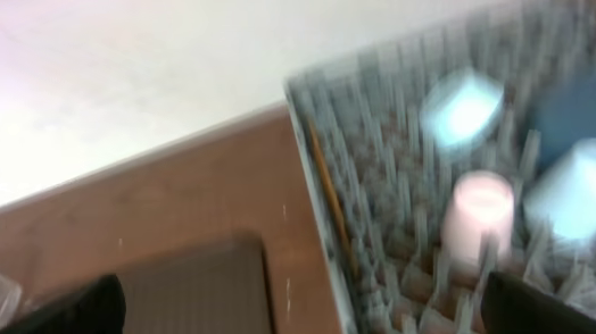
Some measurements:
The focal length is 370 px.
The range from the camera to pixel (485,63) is 60.6 cm.
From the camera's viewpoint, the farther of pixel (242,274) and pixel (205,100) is pixel (205,100).
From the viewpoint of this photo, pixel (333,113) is 66.4 cm away.
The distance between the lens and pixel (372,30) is 68.0 cm.
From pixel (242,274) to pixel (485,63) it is 50.9 cm.
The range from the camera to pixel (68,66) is 61.2 cm.
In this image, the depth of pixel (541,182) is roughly 39.7 cm.
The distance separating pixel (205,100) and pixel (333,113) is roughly 24.9 cm.
